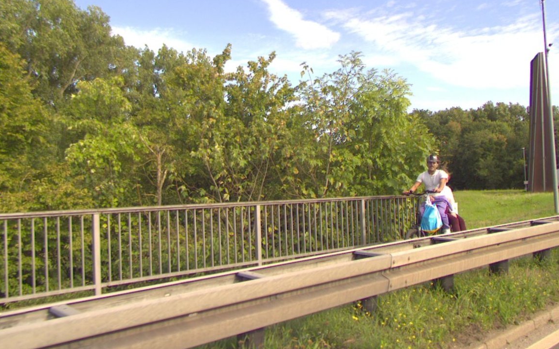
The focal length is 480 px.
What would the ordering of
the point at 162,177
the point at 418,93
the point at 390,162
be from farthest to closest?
the point at 162,177, the point at 390,162, the point at 418,93

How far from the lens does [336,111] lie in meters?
10.7

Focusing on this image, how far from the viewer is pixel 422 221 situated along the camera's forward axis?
315 inches

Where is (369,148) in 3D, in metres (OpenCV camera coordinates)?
(1.84, -0.51, 10.11)

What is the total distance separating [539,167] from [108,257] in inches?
1654

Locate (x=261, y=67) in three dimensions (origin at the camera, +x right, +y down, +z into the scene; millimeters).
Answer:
(-553, -3087, 14474)

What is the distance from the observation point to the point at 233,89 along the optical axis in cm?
1408

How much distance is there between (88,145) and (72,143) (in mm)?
423

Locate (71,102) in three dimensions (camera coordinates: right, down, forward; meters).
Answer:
(-5.46, -1.83, 12.27)

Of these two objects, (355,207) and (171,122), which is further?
(171,122)

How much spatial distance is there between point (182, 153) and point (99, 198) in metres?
2.86

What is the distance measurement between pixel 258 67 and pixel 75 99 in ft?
17.6

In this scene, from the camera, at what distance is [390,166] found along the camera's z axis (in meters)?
10.0

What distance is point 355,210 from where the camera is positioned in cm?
995

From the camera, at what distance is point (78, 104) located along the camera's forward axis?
12.3 meters

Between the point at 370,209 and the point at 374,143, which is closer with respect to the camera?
the point at 370,209

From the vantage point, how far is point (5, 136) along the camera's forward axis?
545 inches

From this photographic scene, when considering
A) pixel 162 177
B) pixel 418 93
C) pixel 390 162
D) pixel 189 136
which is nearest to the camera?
pixel 418 93

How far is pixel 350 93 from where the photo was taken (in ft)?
32.9

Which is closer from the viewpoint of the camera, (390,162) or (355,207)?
(355,207)

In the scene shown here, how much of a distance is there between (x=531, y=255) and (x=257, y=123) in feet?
21.1

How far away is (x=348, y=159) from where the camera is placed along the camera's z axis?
9.58 m

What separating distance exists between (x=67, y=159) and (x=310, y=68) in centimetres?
589
